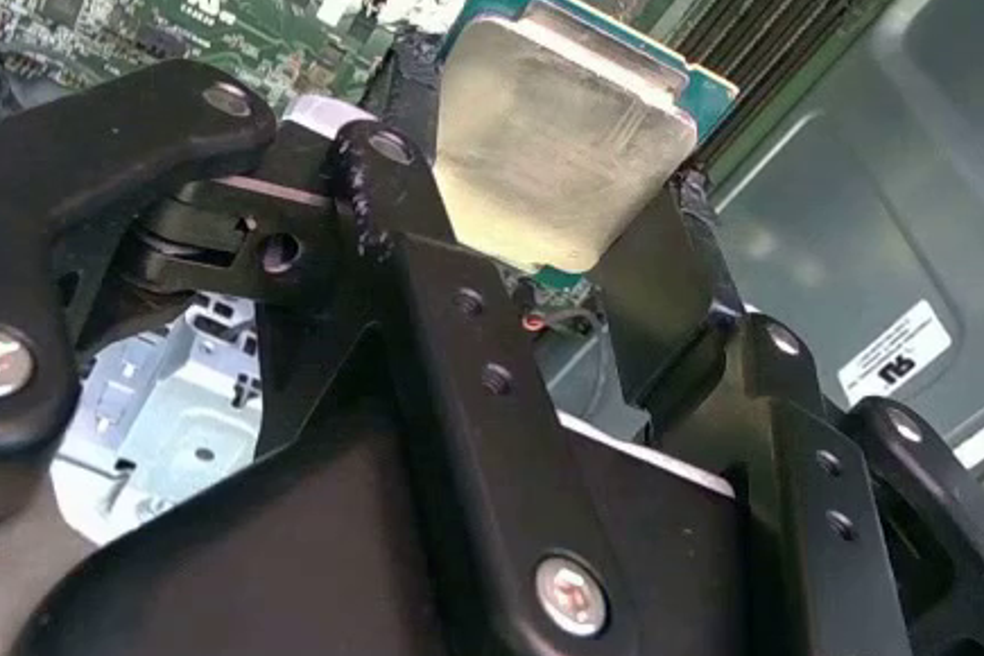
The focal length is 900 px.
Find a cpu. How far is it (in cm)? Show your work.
Location: (553, 157)
Edges: (438, 76), (655, 193)
Apparent size = sqrt((655 - 438)**2 + (193 - 76)**2) = 247 px
True size ~ 4.1 cm
Depth = focal length * true size / apparent size = 900 * 4.1 / 247 = 14.9 cm
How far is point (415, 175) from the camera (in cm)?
10.9
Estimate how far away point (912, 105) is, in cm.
25.4
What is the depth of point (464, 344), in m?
0.08
